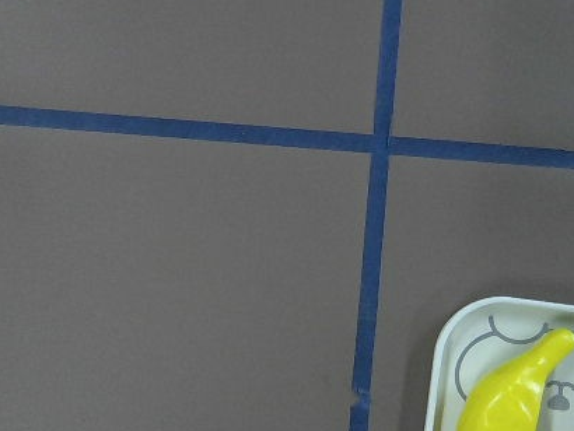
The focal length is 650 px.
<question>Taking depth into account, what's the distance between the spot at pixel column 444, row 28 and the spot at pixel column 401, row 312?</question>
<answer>around 0.15 meters</answer>
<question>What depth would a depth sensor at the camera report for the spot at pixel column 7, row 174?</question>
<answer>around 0.35 meters</answer>
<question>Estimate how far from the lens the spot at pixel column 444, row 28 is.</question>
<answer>around 0.36 meters</answer>
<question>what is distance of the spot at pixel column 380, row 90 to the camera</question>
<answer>around 0.36 meters</answer>
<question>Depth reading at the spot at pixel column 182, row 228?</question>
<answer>around 0.35 meters</answer>
